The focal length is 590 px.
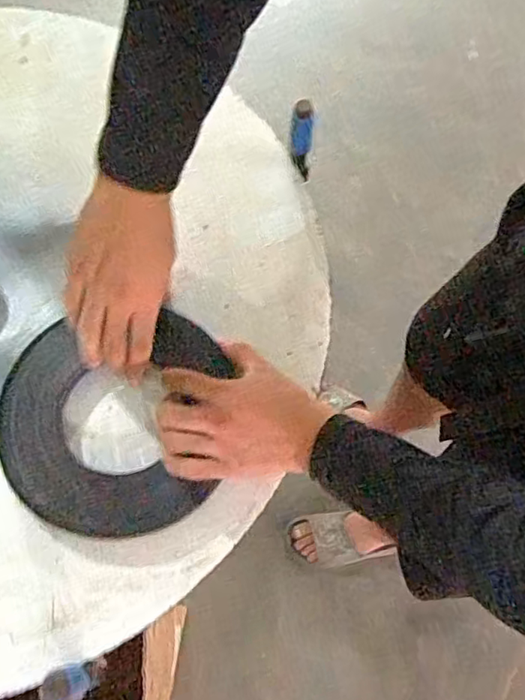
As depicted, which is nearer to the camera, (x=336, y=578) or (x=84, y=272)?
(x=84, y=272)

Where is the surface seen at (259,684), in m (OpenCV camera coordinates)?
(-0.006, 0.784, 1.357)

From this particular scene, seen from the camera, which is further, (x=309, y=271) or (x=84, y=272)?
(x=309, y=271)

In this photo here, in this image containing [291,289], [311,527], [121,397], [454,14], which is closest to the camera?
[121,397]

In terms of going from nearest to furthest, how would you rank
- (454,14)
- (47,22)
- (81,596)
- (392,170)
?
(81,596)
(47,22)
(392,170)
(454,14)

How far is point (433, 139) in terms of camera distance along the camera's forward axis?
188.3 cm

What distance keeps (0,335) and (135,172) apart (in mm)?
234

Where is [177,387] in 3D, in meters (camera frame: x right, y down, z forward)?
(-0.078, 0.035, 0.544)

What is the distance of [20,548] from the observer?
523 millimetres

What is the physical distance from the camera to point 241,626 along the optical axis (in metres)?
1.417

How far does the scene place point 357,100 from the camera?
6.439 ft

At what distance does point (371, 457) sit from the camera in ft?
1.636

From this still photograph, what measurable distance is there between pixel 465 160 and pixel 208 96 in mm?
1561

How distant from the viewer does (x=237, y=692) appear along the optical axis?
1.342 metres

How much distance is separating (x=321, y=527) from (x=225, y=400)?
3.101 feet

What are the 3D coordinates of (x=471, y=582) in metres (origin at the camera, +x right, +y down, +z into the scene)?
(0.149, 0.166, 0.422)

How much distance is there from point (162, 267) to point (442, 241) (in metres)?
1.363

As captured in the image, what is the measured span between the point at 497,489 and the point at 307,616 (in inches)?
44.73

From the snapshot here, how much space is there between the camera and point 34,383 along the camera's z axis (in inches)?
22.16

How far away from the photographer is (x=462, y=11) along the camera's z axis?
81.74 inches

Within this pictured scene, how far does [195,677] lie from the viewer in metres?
1.343

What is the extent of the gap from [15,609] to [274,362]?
325mm

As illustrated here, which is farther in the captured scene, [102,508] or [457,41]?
[457,41]
